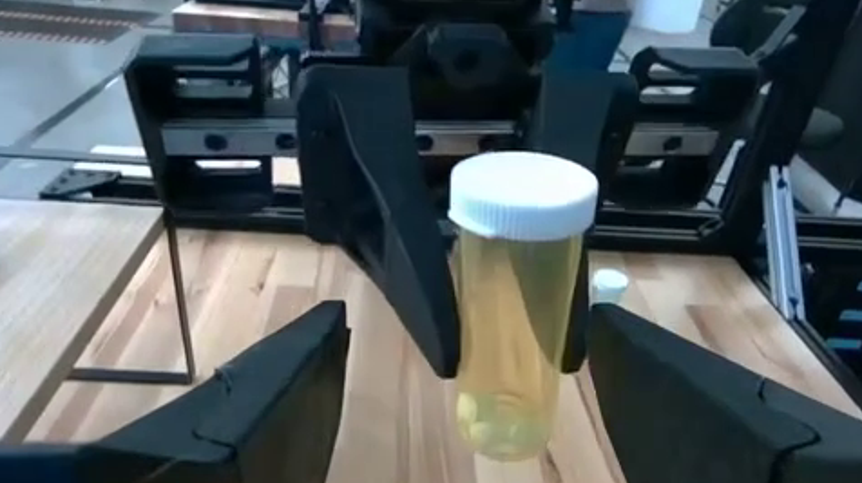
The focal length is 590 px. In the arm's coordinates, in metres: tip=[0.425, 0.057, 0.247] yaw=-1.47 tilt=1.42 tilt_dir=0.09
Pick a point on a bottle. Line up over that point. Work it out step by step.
Bottle: at (517, 313)
Where the gripper would land: (479, 331)
Offset right in the image ≈ 0.007 m
Offset up in the image ≈ 0.002 m
Image right, in the arm's axes = (cos(yaw), sin(yaw)) = (cos(-1.47), sin(-1.47)) = (0.101, -0.995)
Image up, in the arm's axes = (-sin(yaw), cos(yaw)) = (0.995, 0.101)
Move = offset right × image right + offset up × image up = 0.007 × (0.101, -0.995) + 0.002 × (0.995, 0.101) = (0.003, -0.007) m
Goal = tip + move = (0.425, 0.057) + (0.003, -0.007) = (0.428, 0.050) m
Length of the move = √(0.003² + (-0.007)²) = 0.008 m
Lined up before the move (within 0.02 m)? 0.008 < 0.02, so yes
